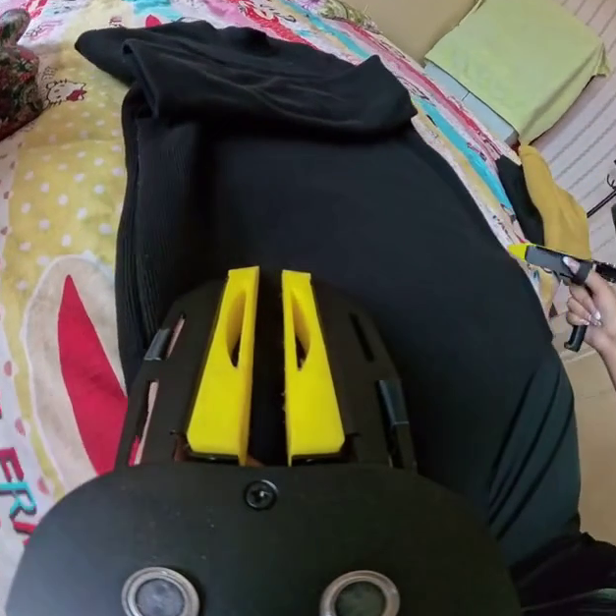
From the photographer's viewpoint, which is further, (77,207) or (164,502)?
(77,207)

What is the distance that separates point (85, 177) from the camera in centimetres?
16.6

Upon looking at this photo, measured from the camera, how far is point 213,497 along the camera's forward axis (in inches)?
1.88

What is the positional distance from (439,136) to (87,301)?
849mm

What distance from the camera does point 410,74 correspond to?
0.902 meters

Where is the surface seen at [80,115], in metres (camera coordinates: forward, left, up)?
(0.179, 0.236, 0.199)

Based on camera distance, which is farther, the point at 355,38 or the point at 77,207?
the point at 355,38

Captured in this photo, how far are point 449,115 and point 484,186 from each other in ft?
1.418

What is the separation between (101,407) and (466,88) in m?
2.789

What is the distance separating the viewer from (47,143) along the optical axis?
0.506 ft

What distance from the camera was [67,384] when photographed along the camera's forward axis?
11.8 centimetres

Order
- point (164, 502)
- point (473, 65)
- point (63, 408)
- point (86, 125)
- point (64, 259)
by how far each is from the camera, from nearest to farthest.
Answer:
point (164, 502) < point (63, 408) < point (64, 259) < point (86, 125) < point (473, 65)

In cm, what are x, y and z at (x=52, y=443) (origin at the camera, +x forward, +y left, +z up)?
(10.2, 13.8, -8.2)

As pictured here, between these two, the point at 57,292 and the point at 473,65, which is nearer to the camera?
the point at 57,292

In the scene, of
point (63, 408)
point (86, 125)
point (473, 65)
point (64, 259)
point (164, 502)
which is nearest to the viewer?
point (164, 502)

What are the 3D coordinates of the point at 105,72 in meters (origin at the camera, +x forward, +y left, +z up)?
(0.215, 0.262, 0.311)

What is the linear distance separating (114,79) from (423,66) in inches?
108.30

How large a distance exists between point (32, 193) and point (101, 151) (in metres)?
0.075

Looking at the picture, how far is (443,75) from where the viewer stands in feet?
5.578

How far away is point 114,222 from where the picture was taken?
16.6 cm

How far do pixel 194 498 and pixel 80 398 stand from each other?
12.9cm

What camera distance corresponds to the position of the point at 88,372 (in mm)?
128

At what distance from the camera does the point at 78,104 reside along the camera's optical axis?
0.181 meters
